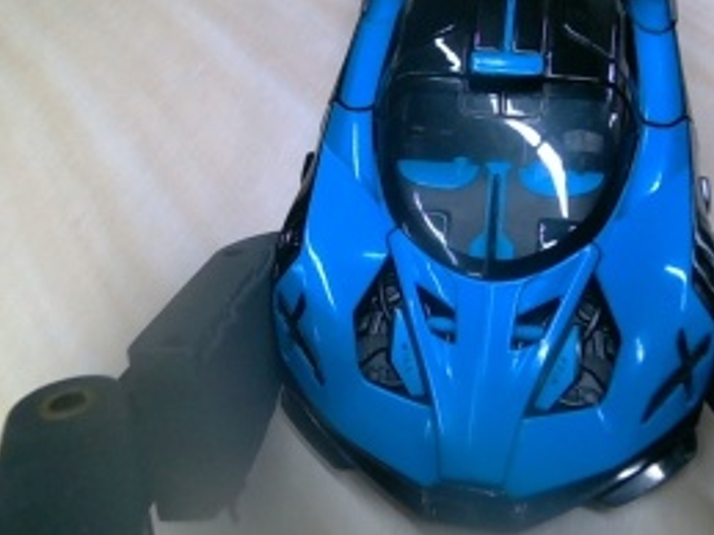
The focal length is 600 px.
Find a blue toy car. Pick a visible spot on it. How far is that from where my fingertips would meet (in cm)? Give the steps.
Where the fingertips would meet: pixel (476, 268), depth ≈ 11.2 cm
Blue toy car: pixel (497, 285), depth ≈ 7.5 cm
Forward = object depth - fingertip depth = 7.5 - 11.2 = -3.7 cm
Right of the fingertips ≈ 0.0 cm
Down from the fingertips ≈ 0.0 cm
Total distance = sqrt(forward^2 + right^2 + down^2) = sqrt((-3.7)^2 + 0.0^2 + 0.0^2) = 3.7 cm
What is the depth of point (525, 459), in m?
0.07
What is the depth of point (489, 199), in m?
0.08
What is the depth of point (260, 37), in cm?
15.4
